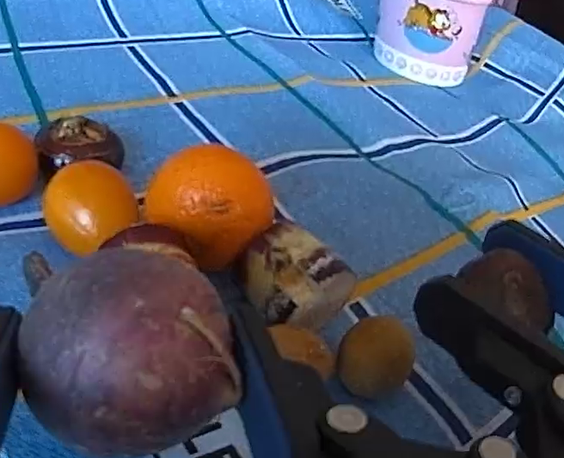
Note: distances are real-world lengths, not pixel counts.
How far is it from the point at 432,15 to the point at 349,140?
0.516 feet

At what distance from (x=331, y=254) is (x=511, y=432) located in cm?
9.7

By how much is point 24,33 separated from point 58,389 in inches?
11.44

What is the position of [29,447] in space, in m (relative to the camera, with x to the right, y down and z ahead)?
(-0.064, 0.062, 0.123)

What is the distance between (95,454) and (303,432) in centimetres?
4.4

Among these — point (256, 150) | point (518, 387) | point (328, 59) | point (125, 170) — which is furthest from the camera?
point (328, 59)

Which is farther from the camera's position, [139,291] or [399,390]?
[399,390]

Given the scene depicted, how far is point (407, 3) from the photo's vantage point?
0.379 m

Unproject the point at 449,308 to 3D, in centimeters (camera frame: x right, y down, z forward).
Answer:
(4.5, 2.1, 13.3)

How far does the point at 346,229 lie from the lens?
23.4cm

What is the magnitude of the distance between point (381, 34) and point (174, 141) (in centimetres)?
24.5

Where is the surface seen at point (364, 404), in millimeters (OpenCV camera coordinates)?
(30, 58, 169)

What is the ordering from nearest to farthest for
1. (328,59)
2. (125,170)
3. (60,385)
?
(60,385) < (125,170) < (328,59)

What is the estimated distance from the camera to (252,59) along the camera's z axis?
0.354 metres

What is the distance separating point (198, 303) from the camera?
3.98 inches

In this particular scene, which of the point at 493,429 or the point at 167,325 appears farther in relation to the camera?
the point at 493,429

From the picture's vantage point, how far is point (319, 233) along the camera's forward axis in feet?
0.750

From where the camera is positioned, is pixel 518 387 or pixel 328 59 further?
pixel 328 59

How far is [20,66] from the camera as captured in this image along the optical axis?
0.907 feet

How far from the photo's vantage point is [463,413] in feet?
0.568

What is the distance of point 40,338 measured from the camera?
9.1cm

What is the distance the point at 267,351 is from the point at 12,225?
13.3 cm

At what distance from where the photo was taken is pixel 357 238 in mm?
231
